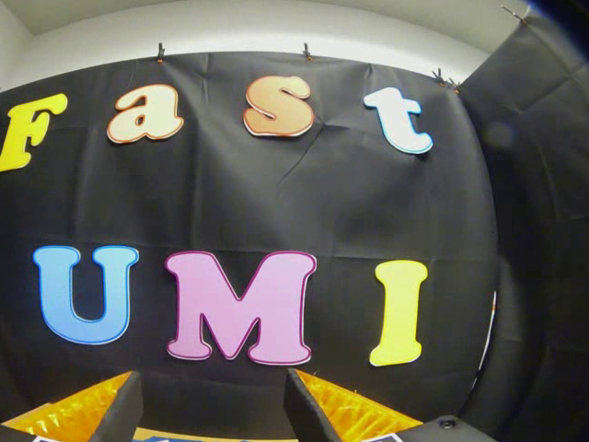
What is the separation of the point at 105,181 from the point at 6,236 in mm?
361

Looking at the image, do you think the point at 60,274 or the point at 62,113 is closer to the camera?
the point at 60,274

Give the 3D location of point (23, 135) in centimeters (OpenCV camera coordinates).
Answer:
(-81.2, -34.9, 60.4)

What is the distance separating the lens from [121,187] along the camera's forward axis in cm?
69.2

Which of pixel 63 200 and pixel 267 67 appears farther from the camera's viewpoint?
pixel 267 67

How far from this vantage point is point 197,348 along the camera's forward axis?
0.639m

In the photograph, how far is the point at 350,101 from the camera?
35.69 inches

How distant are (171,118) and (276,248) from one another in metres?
0.512

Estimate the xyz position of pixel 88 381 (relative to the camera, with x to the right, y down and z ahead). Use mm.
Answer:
(-538, 510, 554)

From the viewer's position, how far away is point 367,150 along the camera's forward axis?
85.7 cm

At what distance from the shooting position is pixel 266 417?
63.7cm

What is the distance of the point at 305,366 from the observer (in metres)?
0.669

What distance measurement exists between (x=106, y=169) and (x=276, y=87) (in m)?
0.590

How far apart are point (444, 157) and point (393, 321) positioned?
0.629 metres

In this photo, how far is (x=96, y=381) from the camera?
561mm

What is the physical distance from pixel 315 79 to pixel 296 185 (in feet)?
1.503

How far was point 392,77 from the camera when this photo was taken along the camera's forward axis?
0.985 m

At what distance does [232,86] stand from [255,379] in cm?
95.5

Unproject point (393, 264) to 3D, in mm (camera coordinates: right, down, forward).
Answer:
(278, 126, 778)

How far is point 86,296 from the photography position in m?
0.606
